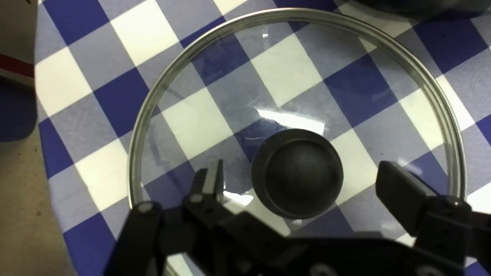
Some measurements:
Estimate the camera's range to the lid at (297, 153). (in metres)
0.165 m, roughly.
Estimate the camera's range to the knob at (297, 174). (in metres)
0.164 m, roughly.
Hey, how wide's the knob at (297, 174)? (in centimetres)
About 5.7 cm, judging by the image.
